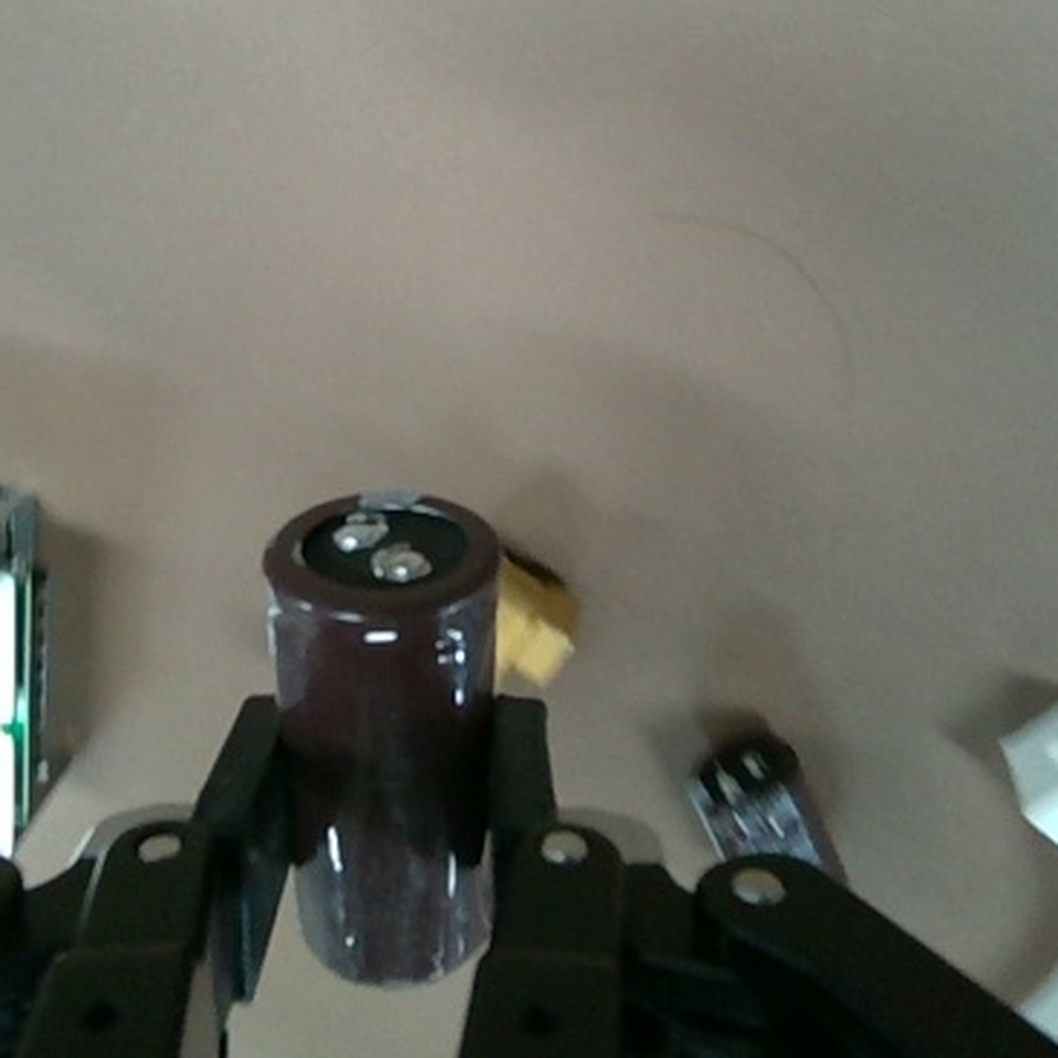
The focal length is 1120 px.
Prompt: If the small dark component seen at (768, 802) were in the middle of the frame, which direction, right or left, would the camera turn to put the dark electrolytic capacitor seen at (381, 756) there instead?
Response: left

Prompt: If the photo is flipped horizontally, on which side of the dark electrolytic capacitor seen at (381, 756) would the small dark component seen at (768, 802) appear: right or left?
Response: left

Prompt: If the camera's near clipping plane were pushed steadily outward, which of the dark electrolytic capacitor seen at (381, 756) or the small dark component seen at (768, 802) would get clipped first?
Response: the dark electrolytic capacitor

